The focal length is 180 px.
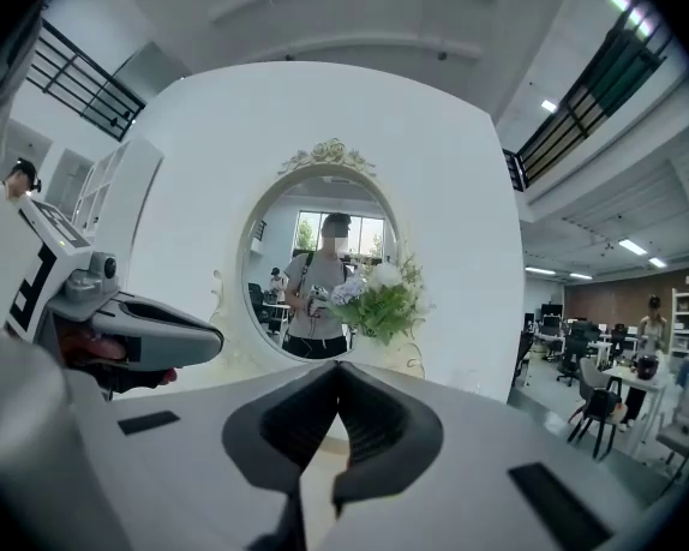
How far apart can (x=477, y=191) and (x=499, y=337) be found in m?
0.476

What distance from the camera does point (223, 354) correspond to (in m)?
0.455

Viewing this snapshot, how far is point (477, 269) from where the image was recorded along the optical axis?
0.475 meters

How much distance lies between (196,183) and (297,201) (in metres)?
0.414

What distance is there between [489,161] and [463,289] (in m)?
0.509

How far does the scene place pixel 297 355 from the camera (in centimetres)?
47.7

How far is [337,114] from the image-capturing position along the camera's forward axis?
0.521 metres

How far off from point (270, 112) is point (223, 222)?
1.582 feet

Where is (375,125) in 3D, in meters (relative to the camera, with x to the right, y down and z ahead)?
(0.108, -0.516, 0.514)

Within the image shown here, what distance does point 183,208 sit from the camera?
0.505 m

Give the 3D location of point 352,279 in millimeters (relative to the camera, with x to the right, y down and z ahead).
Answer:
(15, 7, 351)

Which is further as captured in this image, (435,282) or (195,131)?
(195,131)

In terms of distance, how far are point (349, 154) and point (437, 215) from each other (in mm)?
317

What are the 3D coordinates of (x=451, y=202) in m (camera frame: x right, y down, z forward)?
(0.332, -0.225, 0.491)

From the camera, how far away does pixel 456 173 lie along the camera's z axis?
500mm

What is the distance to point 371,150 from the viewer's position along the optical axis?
1.649 ft

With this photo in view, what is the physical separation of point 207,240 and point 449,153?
864 mm

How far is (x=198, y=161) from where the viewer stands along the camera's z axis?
1.707 ft

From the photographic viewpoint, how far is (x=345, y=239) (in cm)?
51.2

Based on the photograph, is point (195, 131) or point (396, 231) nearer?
point (396, 231)
